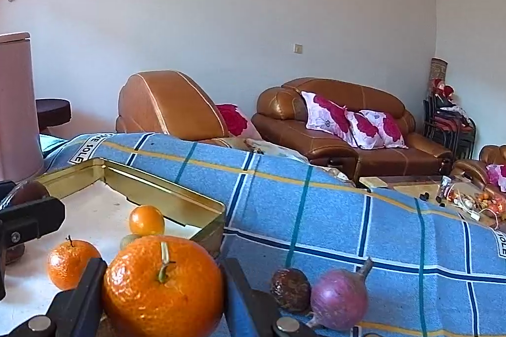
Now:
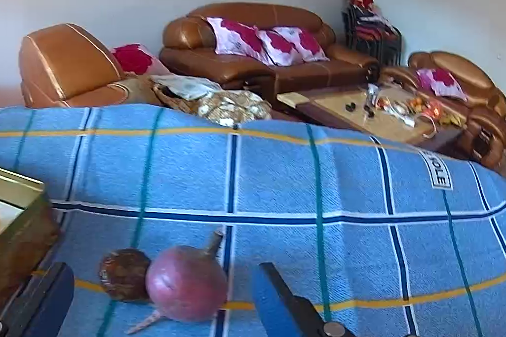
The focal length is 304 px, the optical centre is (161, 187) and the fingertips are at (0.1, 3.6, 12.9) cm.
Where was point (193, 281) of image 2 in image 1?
[354, 294]
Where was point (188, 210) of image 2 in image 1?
[330, 250]
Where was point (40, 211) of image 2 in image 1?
[219, 227]
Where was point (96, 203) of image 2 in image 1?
[252, 233]
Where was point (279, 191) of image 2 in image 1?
[396, 245]
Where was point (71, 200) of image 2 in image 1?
[229, 226]
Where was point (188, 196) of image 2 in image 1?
[331, 238]
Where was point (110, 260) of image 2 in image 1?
[283, 274]
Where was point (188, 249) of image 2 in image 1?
[347, 271]
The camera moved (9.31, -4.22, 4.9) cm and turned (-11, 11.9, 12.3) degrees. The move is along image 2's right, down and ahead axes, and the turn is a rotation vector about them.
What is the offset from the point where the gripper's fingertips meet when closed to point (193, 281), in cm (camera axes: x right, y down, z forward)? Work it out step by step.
Match in image 1: (354, 294)
Lens distortion: too large to triangulate
Depth ≈ 17.1 cm
Right of the camera ≈ 1.9 cm
Down from the camera ≈ 5.5 cm
Offset = (right, down, depth) - fingertips = (1.9, 5.5, 17.1) - (0.1, 3.6, 12.9) = (1.8, 1.9, 4.2) cm
Would closing now pinch that exact spot? no
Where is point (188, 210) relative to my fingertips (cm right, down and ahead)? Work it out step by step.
Match in image 1: (330, 250)
Lens distortion: too large to triangulate
Depth ≈ 25.6 cm
Right of the camera = (x - centre x) · depth / focal length = (188 - 161) · 25.6 / 304 = 2.3 cm
Down from the camera = (y - centre y) · depth / focal length = (210 - 187) · 25.6 / 304 = 1.9 cm
Offset = (right, down, depth) - fingertips = (2.3, 1.9, 25.6) - (0.1, 3.6, 12.9) = (2.2, -1.7, 12.7) cm
Would closing now pinch that exact spot? no
